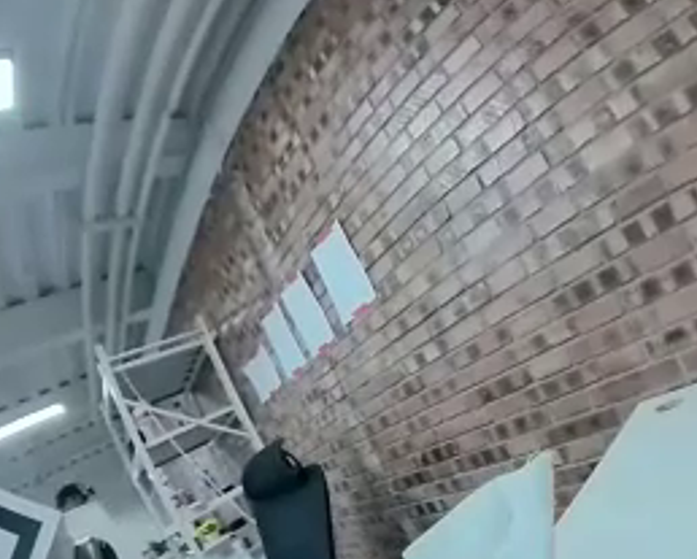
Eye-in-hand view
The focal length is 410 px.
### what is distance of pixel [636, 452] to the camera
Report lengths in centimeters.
47.5 cm.

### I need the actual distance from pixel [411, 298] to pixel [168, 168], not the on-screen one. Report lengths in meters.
1.745 m.

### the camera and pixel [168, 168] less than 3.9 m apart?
Yes.

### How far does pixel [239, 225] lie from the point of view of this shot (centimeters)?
201.5 cm.

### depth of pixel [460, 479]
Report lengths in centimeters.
115.9 cm.

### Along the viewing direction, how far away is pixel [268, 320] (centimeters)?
193.4 cm.

